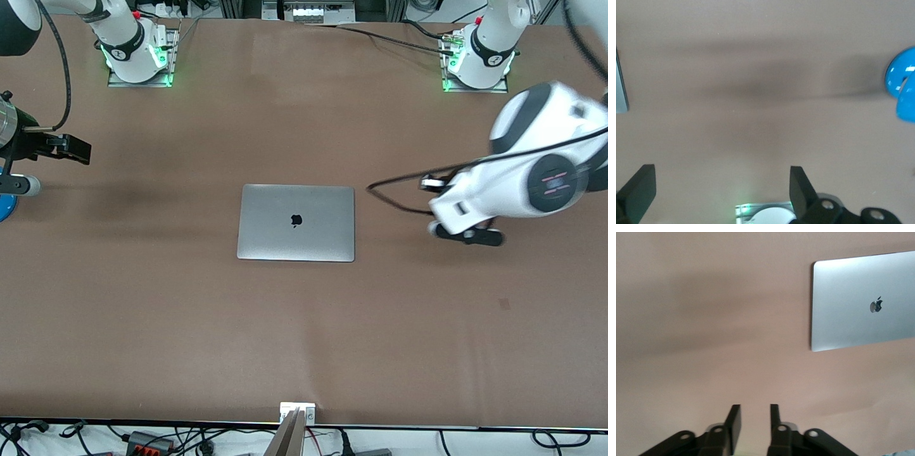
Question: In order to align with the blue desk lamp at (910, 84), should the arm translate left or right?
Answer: right

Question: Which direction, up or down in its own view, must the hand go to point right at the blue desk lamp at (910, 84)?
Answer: up

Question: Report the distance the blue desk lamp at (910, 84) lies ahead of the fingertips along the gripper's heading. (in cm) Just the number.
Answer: 17.2

